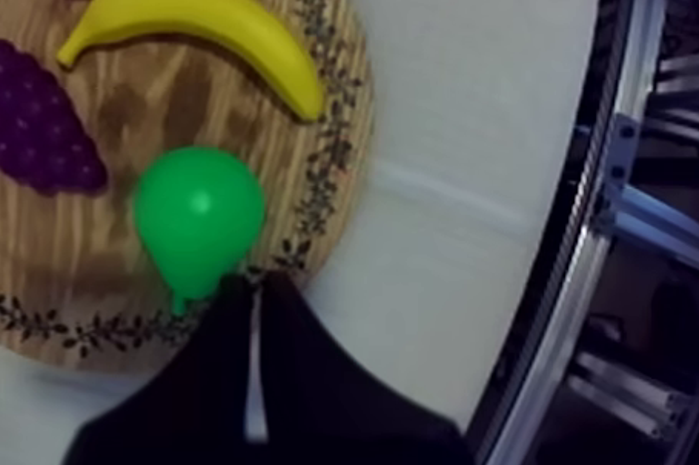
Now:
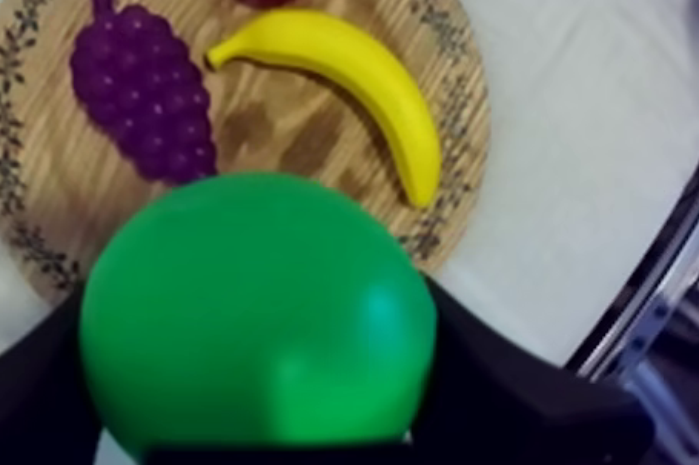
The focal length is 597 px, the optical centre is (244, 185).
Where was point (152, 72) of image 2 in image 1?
[3, 91]
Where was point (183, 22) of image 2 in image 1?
[30, 37]
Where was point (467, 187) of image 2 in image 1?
[358, 82]
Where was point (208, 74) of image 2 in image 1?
[66, 75]
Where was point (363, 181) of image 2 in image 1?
[252, 117]
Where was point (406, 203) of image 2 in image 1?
[300, 122]
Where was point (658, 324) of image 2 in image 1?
[629, 146]
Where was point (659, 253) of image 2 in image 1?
[597, 75]
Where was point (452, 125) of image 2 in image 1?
[317, 29]
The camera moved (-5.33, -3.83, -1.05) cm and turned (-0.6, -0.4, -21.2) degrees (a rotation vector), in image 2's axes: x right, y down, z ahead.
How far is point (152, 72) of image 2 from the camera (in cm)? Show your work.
Same point in image 1: (3, 91)
Lens distortion: too large to triangulate
Depth by eye ~ 31.9 cm
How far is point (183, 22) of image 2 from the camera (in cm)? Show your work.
Same point in image 1: (30, 37)
Lens distortion: too large to triangulate
Depth by eye ~ 37.1 cm
